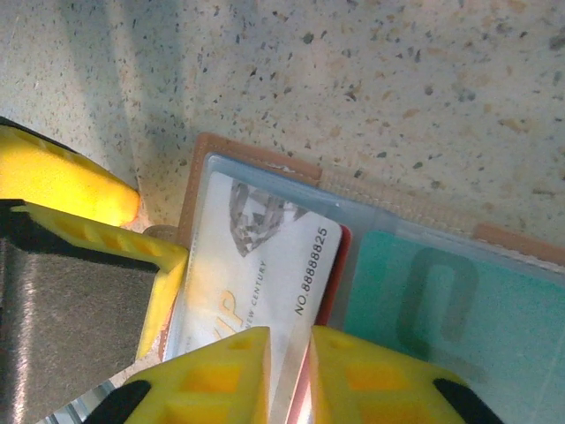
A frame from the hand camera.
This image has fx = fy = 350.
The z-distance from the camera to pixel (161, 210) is 155 mm.
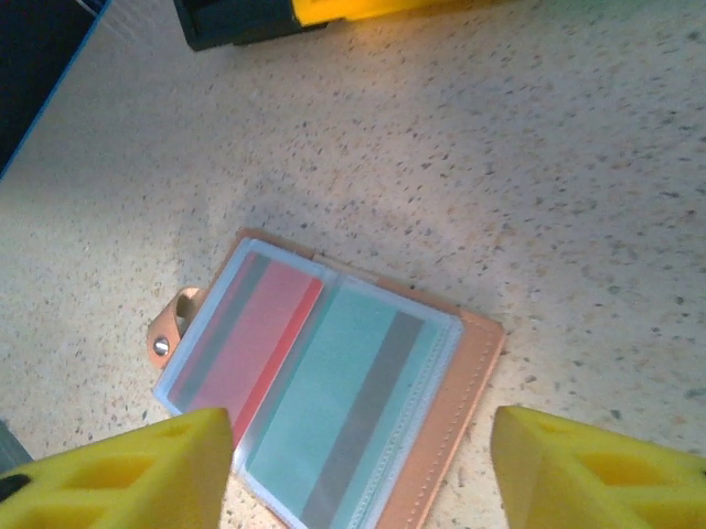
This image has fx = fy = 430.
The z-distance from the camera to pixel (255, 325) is 205 mm.
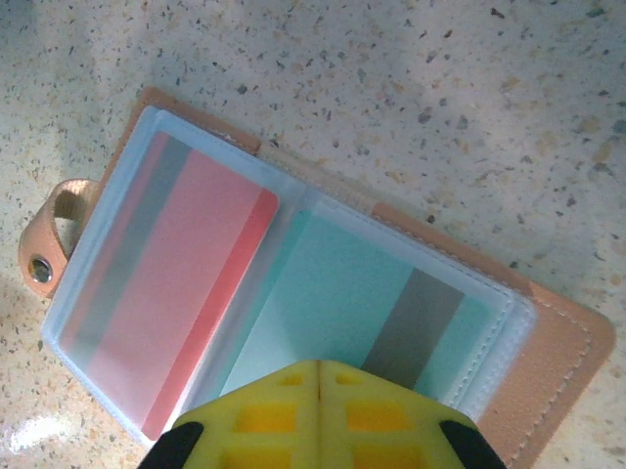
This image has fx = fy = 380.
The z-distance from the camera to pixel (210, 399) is 109 mm.
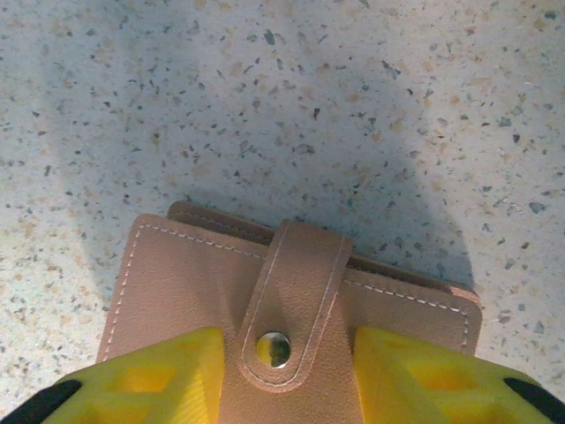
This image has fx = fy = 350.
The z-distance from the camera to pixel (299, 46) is 111 mm.
